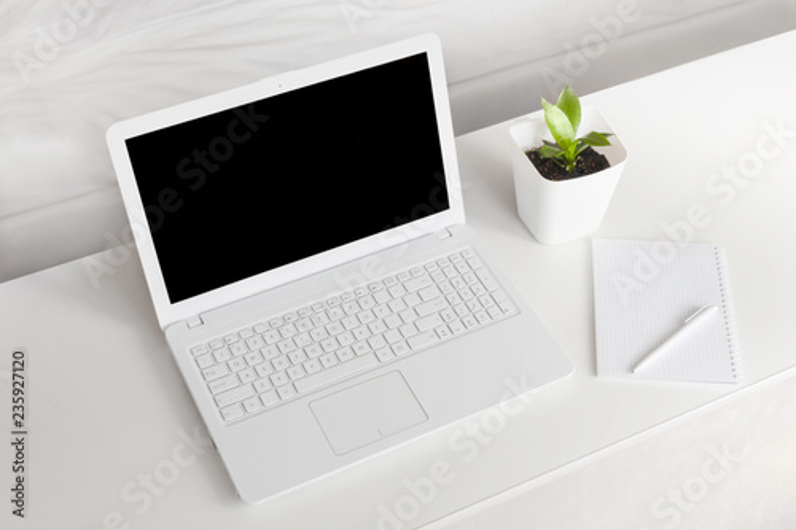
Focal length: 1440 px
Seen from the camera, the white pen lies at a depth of 1.52 metres.
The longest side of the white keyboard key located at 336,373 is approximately 0.09 metres.
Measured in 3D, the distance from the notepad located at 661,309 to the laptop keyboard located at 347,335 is 0.34 metres.
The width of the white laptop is 0.41 metres.
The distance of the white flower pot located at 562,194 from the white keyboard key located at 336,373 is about 0.32 metres.
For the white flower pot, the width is 0.11 metres.
